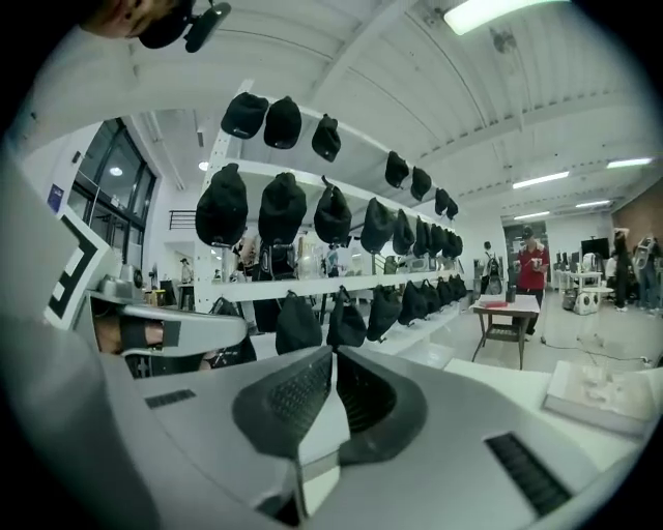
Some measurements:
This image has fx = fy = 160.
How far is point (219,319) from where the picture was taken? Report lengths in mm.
Roughly 109 mm.
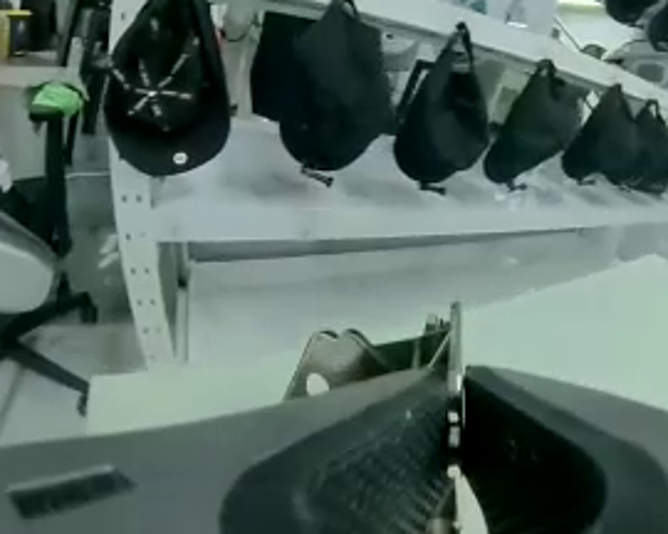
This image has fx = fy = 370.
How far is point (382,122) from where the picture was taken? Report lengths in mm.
Roughly 467 mm.
